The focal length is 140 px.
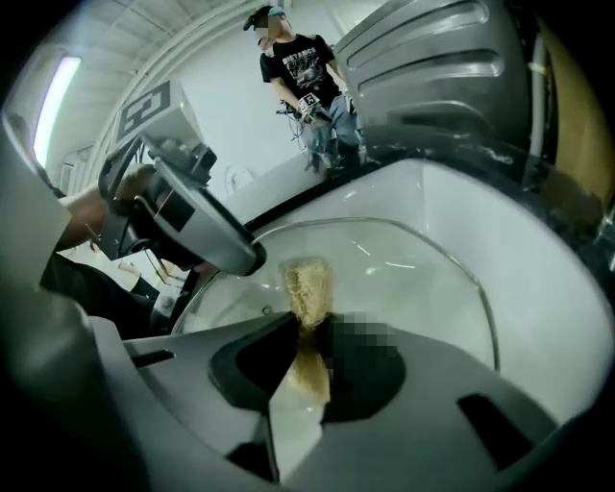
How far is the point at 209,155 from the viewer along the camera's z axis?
0.394ft

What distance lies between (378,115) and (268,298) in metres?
0.561

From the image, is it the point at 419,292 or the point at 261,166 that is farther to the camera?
the point at 261,166

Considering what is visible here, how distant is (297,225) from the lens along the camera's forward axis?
168 millimetres

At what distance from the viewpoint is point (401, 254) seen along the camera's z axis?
16.4 cm

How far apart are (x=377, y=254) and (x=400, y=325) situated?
88mm

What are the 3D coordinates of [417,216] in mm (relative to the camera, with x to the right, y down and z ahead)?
(140, -35, 161)

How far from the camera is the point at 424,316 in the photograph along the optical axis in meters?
0.132

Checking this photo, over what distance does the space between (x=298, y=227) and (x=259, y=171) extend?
1968mm

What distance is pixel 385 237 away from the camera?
0.554 feet

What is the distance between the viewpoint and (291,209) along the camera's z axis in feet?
0.517

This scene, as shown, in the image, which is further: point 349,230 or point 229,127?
point 229,127

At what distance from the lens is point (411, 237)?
0.537 ft

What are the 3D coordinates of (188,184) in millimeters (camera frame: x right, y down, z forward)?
(-82, -40, 79)

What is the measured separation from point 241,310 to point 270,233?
0.105 metres

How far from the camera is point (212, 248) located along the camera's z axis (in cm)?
8.2

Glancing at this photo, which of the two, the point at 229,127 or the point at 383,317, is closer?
the point at 383,317
